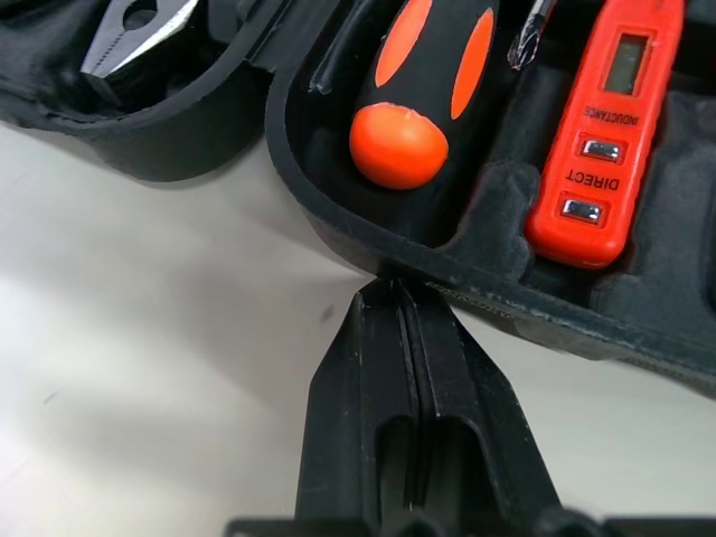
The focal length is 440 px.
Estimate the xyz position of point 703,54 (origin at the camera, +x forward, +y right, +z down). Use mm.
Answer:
(101, 80, -50)

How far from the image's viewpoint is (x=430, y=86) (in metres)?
0.094

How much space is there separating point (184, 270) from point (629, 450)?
10.1 cm

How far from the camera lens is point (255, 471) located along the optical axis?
0.088 metres

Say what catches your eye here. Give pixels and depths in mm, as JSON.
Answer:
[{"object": "screwdriver handle", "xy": [420, 101], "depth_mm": 93}]

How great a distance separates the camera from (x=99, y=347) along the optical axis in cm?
10.0

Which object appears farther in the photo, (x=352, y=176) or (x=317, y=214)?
(x=352, y=176)

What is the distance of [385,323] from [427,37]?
0.063m

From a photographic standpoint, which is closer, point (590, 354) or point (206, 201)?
point (590, 354)

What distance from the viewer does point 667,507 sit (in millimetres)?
79

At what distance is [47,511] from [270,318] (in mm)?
59

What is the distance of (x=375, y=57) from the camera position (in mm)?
97

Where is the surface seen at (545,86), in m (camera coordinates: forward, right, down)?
(0.102, 0.044, -0.043)

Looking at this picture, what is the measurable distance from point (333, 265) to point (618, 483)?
71mm

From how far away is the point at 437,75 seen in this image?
0.309 feet

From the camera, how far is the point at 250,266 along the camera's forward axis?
10.3 cm

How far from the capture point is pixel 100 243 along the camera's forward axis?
0.353ft
